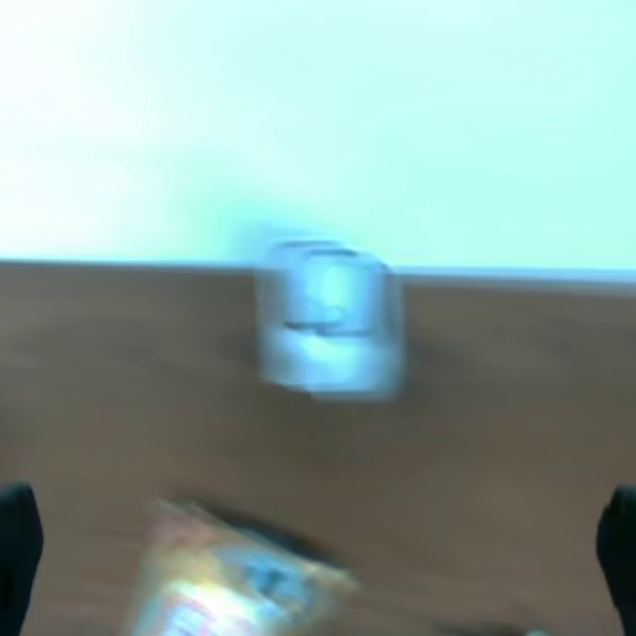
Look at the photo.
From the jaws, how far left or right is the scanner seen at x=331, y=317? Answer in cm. 1.4 cm to the right
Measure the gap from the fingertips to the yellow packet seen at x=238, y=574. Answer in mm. 381 mm
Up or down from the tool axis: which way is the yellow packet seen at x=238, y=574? down
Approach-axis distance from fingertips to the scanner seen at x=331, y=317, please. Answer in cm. 40.0 cm
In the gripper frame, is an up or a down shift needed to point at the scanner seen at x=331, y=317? down
